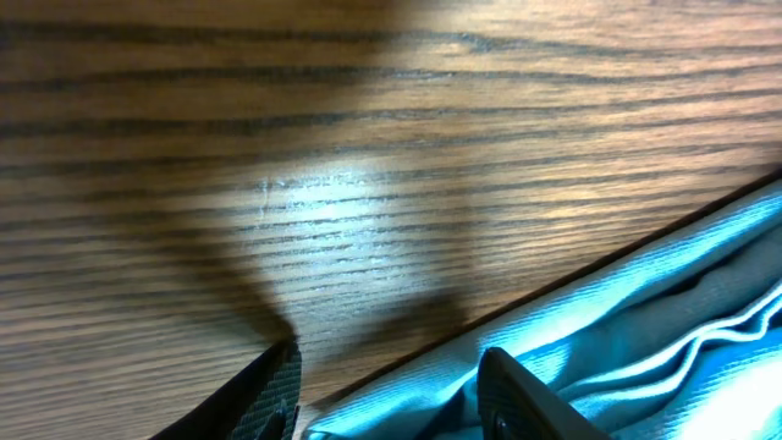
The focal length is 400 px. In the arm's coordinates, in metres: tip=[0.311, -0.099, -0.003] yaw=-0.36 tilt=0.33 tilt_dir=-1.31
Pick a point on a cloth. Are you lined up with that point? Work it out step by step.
Cloth: at (653, 336)
Where the gripper would land: (382, 331)
Gap right in the picture ≈ 0.072 m
Gap up in the picture ≈ -0.005 m
Picture right, in the arm's axes = (cos(yaw), sin(yaw)) = (cos(-0.36), sin(-0.36)) = (0.936, -0.352)
Picture up, in the arm's axes = (-sin(yaw), cos(yaw)) = (0.352, 0.936)
Move = gap right * picture right + gap up * picture up = 0.072 * (0.936, -0.352) + (-0.005) * (0.352, 0.936) = (0.066, -0.030) m
New position = tip + move = (0.311, -0.099) + (0.066, -0.030) = (0.377, -0.129) m
Length of the move = sqrt(0.066^2 + (-0.030)^2) = 0.072 m
Lined up (within 0.02 m)? 0.072 >= 0.02, so no
